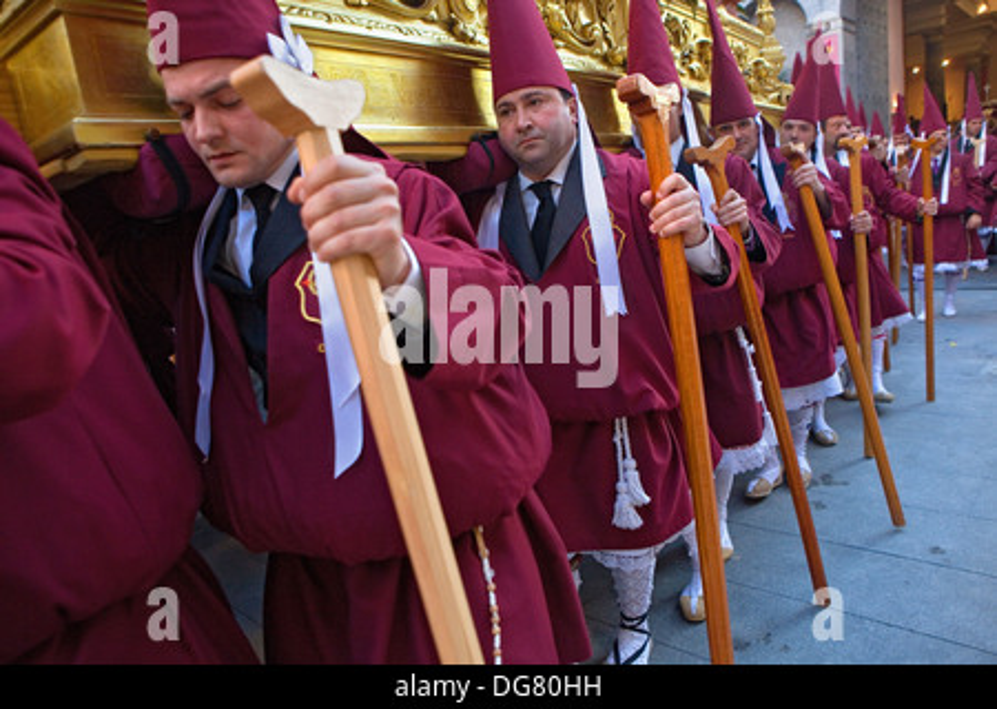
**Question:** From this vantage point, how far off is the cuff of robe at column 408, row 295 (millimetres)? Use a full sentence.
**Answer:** In this image, the depth of the cuff of robe at column 408, row 295 is roughly 1204 mm.

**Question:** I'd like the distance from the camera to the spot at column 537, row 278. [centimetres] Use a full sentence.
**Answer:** Measured from the camera, the spot at column 537, row 278 is 194.0 cm away.

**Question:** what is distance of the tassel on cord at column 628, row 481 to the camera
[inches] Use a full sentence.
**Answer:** The camera is separated from the tassel on cord at column 628, row 481 by 78.4 in.

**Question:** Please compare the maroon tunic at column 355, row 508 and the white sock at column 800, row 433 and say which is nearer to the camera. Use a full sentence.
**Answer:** Comparing how far the maroon tunic at column 355, row 508 and the white sock at column 800, row 433 are from the camera, the nearer is the maroon tunic.

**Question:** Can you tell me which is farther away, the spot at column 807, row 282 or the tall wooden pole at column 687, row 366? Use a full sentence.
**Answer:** In this photo, of the spot at column 807, row 282 and the tall wooden pole at column 687, row 366, the more distant one is the spot at column 807, row 282.

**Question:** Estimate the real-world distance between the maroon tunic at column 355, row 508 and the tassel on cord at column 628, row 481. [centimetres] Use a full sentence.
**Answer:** The distance from the maroon tunic at column 355, row 508 to the tassel on cord at column 628, row 481 is 83.5 cm.

